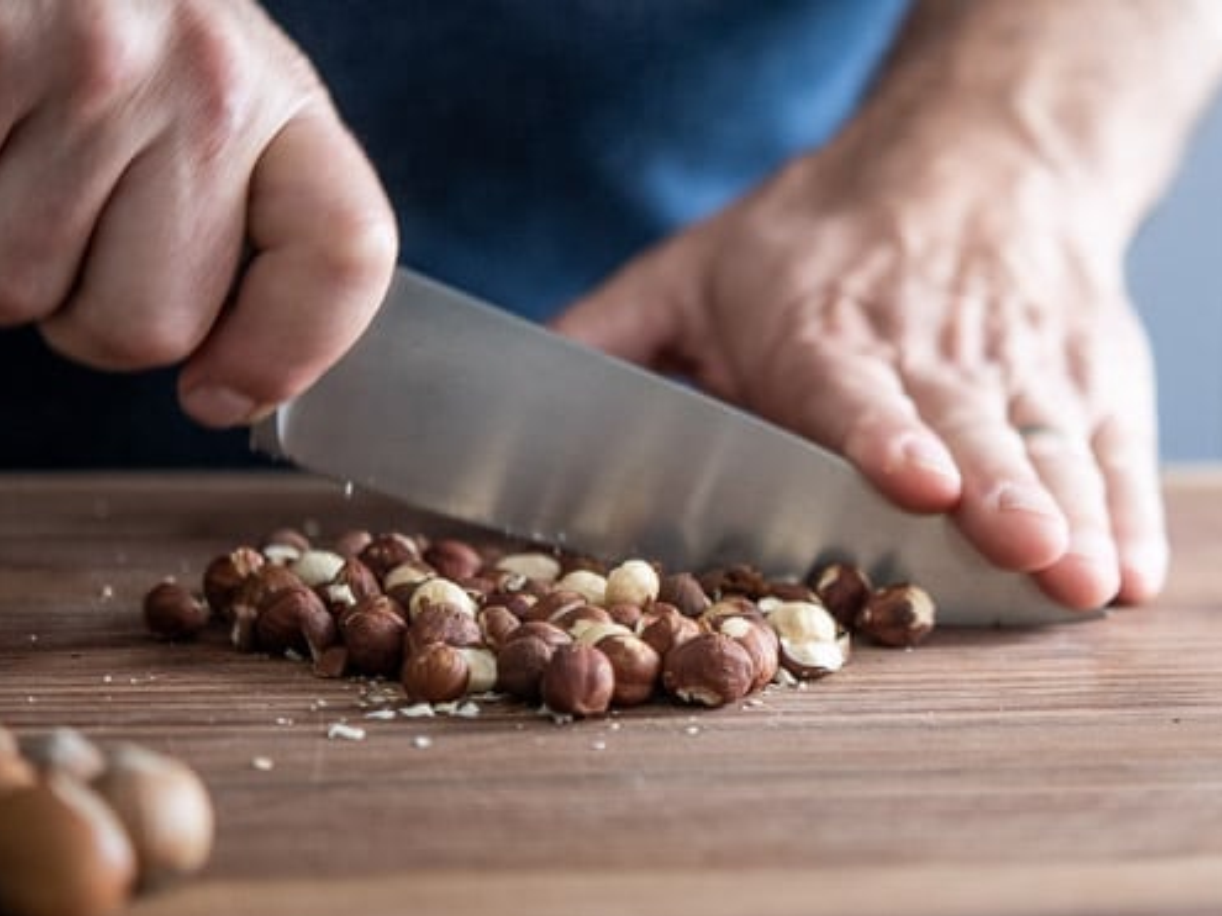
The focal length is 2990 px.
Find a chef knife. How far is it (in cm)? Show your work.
Position in the image: (608, 455)
Opposite edges: (327, 374), (1075, 611)
Span in pixels = √((1075 - 327)² + (611 - 374)²) = 785 px
Actual span ≈ 14.7 cm
Distance from the camera = focal length · actual span / span in pixels = 2990 · 14.7 / 785 = 56.0 cm
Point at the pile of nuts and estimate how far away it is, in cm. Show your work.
Position in the image: (536, 618)
Opposite edges: (144, 603), (922, 633)
Span in pixels = √((922 - 144)² + (633 - 603)²) = 779 px
Actual span ≈ 13.5 cm
Distance from the camera = focal length · actual span / span in pixels = 2990 · 13.5 / 779 = 51.8 cm
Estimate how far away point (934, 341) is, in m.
0.626
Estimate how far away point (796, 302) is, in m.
0.641
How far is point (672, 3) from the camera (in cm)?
69.6
